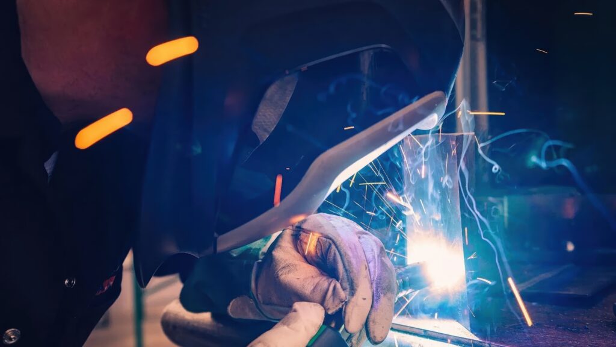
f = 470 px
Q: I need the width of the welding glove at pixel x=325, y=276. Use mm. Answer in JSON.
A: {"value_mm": 125}
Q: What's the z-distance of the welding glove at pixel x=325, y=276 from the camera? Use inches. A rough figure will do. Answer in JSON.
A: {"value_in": 16}
